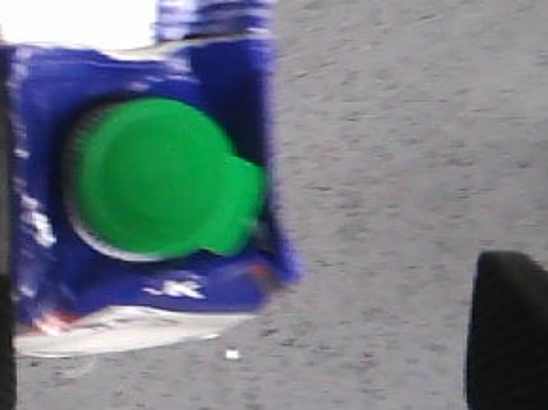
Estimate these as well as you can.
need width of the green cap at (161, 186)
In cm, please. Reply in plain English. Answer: My estimate is 3.8 cm.
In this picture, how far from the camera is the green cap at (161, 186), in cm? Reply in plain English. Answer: Somewhere near 18.4 cm.
